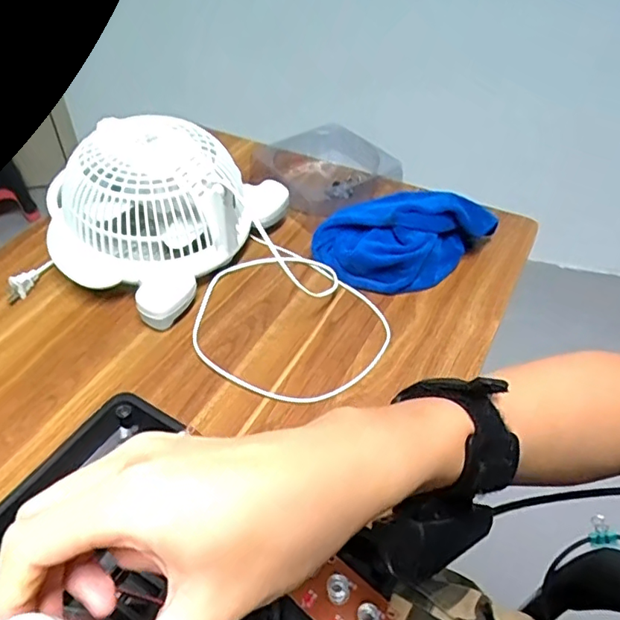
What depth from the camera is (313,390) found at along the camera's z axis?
1.825 ft

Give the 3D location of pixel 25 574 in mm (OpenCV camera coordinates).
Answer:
(-97, 91, 188)

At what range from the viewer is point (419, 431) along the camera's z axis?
0.25 metres

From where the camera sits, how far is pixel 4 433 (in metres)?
0.52

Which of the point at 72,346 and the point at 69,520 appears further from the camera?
the point at 72,346

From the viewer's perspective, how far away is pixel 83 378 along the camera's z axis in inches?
22.35

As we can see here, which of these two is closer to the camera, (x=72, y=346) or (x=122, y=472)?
(x=122, y=472)

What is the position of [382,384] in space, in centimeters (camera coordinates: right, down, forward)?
(7.4, 7.6, 56.0)

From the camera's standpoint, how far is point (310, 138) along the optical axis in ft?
3.04

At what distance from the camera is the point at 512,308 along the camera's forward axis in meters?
1.49

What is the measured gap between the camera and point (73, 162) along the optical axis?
24.43 inches

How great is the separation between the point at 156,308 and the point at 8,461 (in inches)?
7.93

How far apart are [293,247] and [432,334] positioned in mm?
233

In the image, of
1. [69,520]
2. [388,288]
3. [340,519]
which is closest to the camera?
[69,520]

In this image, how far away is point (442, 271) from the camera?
0.69 meters

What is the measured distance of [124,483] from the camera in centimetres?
19.6

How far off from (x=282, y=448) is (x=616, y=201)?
68.3cm

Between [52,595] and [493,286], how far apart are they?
1.904ft

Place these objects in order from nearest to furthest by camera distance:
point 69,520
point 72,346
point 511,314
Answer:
point 69,520 < point 72,346 < point 511,314

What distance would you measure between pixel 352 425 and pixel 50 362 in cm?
44.3

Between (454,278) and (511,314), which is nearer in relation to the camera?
(454,278)

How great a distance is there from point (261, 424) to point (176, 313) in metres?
0.17

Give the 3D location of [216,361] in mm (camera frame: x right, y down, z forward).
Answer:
(-99, 54, 581)
